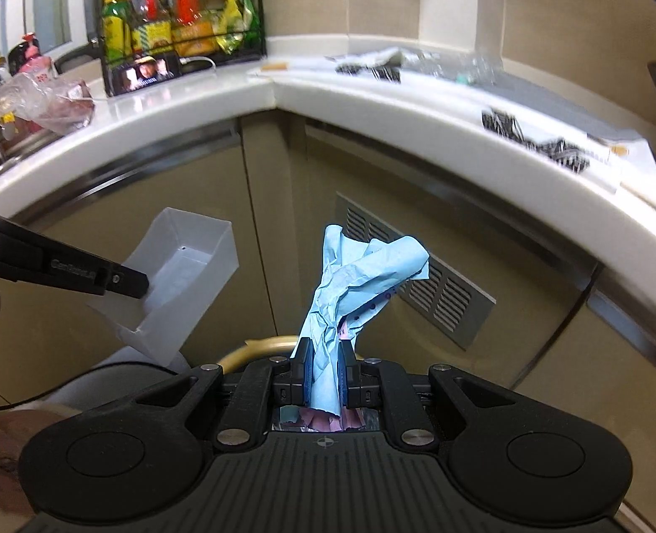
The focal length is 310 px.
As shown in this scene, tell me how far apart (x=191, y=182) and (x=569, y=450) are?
41.6cm

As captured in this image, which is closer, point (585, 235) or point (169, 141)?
point (585, 235)

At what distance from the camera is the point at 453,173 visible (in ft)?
0.697

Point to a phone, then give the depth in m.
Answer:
(145, 74), 0.496 m

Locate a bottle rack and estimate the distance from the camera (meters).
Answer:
[178, 27], 0.499 meters

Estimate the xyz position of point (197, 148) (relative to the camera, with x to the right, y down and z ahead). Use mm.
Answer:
(-159, -145, 340)

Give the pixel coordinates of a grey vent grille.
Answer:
[435,281]

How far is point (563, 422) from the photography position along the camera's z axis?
0.161 feet

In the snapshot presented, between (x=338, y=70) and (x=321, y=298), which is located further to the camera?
(x=338, y=70)

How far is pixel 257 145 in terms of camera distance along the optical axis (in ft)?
1.290

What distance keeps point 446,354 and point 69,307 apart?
0.500 m

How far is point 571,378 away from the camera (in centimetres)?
19.3

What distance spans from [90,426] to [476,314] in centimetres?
30.3

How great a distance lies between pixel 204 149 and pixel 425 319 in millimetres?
336

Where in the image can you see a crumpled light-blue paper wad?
(358, 277)

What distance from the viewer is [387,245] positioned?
0.542ft

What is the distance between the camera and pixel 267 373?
8.7cm

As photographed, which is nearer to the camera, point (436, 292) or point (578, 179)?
point (578, 179)

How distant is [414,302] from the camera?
1.146 ft

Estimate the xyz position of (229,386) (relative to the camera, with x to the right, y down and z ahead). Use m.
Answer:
(-0.029, 0.035, 0.083)

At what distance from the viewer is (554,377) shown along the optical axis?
0.208 m
